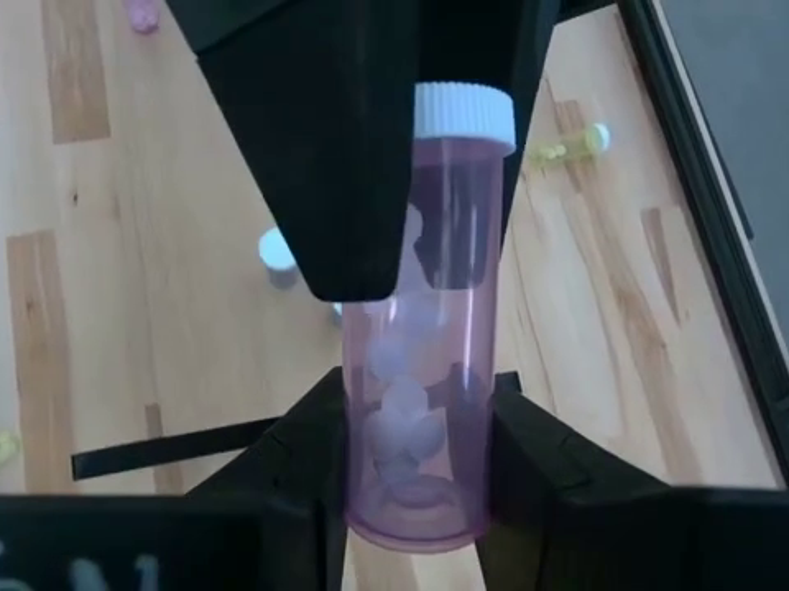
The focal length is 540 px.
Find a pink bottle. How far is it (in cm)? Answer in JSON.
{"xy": [419, 335], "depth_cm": 7.6}
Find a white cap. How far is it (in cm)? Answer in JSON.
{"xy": [464, 109], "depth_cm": 7.7}
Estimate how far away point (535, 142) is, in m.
0.485
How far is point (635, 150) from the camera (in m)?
0.493
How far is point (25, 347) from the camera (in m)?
0.403
